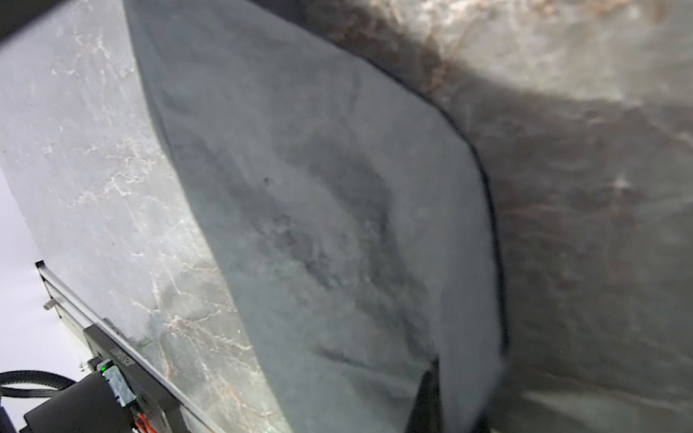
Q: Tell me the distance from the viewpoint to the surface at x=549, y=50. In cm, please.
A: 5.3 cm
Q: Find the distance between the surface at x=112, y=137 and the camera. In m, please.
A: 0.221 m
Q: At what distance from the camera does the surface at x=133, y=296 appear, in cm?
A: 31.9 cm
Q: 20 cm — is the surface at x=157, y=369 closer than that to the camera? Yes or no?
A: no
